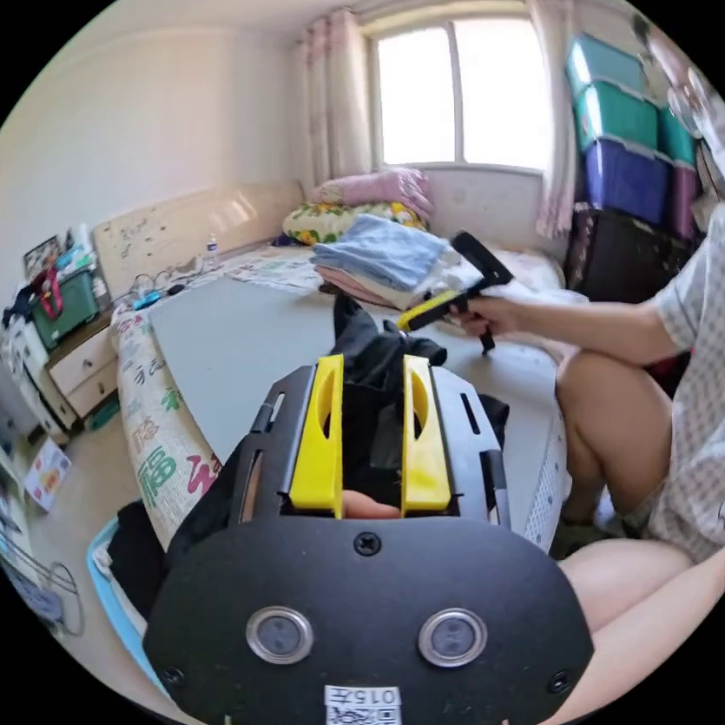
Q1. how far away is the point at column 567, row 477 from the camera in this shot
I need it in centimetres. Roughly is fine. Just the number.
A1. 24

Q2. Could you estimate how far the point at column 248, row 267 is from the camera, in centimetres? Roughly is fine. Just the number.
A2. 144

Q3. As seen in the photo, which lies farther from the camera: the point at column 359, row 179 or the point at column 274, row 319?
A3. point at column 359, row 179

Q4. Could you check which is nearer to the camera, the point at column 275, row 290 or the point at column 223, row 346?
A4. point at column 223, row 346

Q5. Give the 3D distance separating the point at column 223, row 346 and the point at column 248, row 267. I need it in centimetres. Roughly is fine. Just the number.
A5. 108

